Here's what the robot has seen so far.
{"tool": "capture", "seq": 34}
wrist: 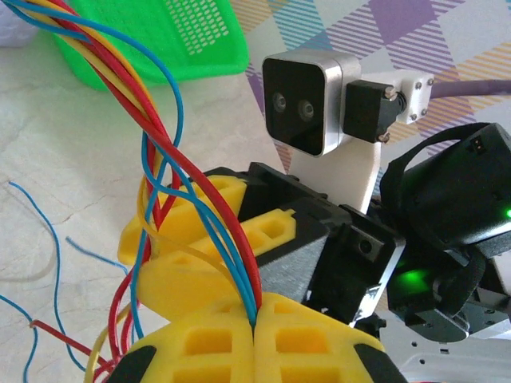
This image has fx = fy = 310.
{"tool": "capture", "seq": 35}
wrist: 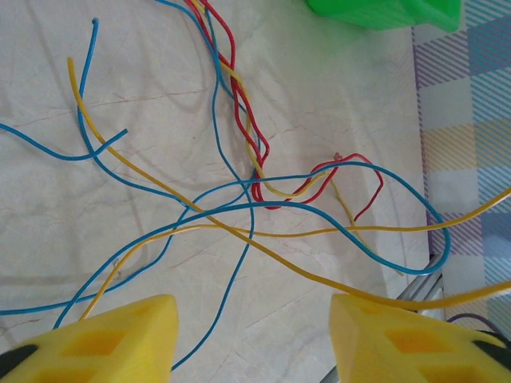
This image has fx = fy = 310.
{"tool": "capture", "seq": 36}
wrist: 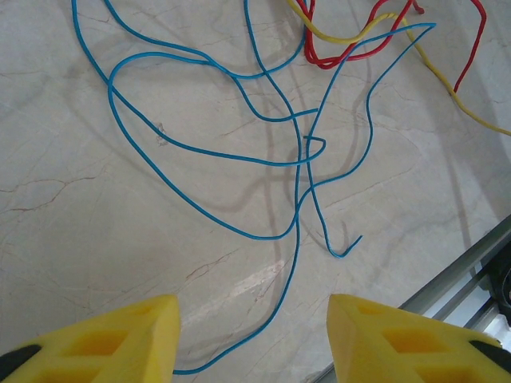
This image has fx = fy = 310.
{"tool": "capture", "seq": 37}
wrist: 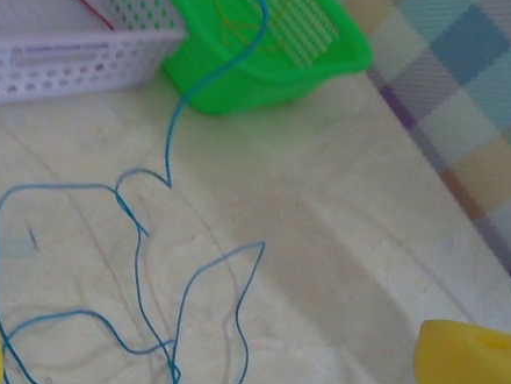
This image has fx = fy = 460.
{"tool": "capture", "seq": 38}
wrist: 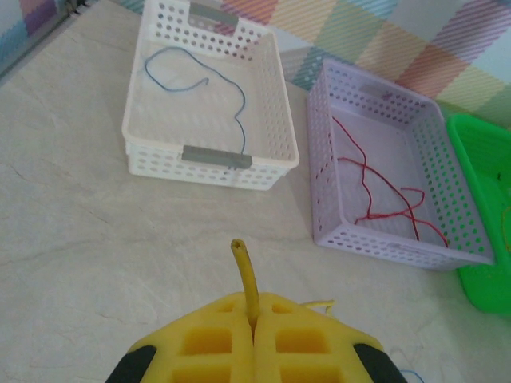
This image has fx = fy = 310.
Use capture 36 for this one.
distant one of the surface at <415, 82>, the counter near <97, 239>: The surface at <415, 82>
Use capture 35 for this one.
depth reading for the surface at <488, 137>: 581 mm
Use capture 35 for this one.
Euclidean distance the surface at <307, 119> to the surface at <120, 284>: 220 mm
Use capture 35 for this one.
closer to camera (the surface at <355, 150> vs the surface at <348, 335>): The surface at <348, 335>
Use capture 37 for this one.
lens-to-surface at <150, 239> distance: 360 mm
